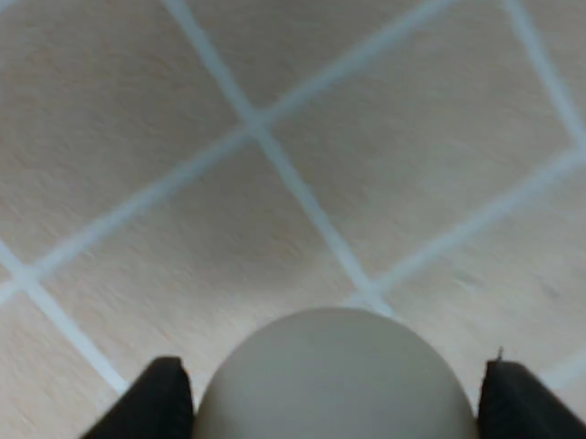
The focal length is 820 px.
- depth of the spot at (11, 32) (centimeters): 13.1
- line length the spot at (91, 198) to the spot at (541, 205) (centimeters): 8.1
- depth at the spot at (582, 42) (centimeters): 14.4
